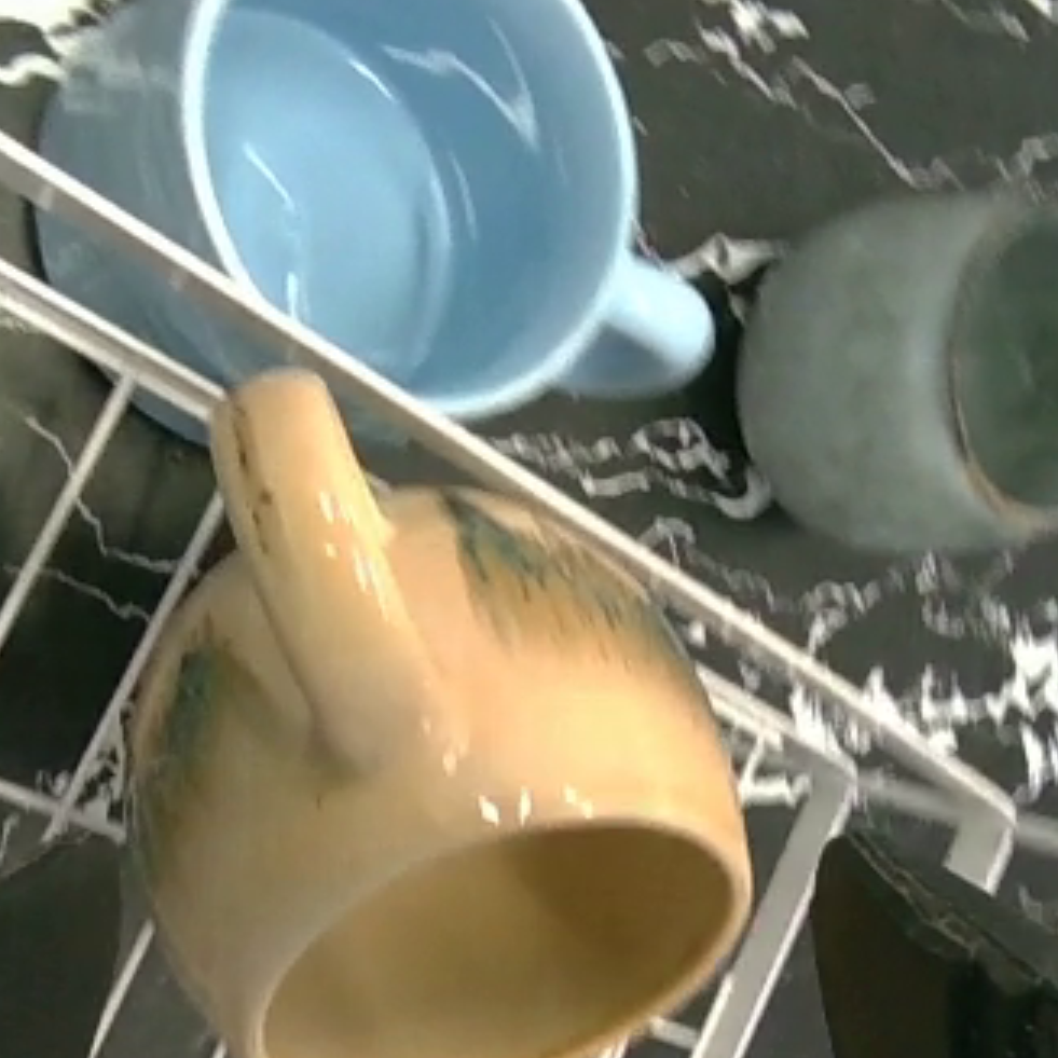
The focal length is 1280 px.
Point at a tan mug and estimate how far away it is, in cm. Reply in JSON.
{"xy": [363, 729], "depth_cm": 16.8}
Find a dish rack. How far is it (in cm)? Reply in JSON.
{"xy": [981, 842], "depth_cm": 30.2}
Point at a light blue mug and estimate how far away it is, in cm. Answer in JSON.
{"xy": [373, 114], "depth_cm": 29.1}
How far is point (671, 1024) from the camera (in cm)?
40.1
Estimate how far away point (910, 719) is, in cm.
44.2
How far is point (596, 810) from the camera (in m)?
0.178
